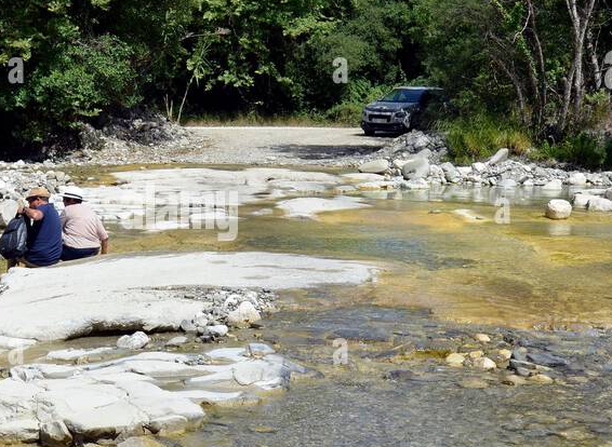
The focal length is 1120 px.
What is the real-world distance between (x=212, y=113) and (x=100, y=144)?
43.0 ft

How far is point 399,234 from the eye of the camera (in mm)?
15433

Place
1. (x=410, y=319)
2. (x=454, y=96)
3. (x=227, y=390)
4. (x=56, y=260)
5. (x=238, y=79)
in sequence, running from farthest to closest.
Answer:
(x=238, y=79)
(x=454, y=96)
(x=56, y=260)
(x=410, y=319)
(x=227, y=390)

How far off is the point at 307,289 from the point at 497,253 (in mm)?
3563

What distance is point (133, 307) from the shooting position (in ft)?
32.4

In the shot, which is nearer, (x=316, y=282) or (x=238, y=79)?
(x=316, y=282)

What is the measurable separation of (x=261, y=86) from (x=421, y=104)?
9671 mm

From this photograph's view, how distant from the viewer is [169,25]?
91.0ft

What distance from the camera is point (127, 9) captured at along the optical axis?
87.8 feet

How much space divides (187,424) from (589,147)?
739 inches

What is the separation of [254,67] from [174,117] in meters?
3.67

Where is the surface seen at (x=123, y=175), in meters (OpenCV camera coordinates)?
(-3.70, -0.98, 22.48)

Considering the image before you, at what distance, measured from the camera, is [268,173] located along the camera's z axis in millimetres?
23127

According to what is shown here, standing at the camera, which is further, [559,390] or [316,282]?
[316,282]

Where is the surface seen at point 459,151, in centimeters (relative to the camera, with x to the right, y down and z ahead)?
(341, -161, 2578)

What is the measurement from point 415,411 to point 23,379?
2.81m

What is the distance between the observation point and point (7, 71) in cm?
2438

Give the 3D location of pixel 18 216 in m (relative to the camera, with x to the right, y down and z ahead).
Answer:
(-3.31, -0.09, 12.62)

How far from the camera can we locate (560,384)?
28.0 ft

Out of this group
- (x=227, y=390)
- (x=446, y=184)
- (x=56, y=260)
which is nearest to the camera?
(x=227, y=390)

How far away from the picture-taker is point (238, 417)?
750 centimetres

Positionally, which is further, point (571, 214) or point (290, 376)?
point (571, 214)

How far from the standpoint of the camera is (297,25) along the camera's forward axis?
125 feet
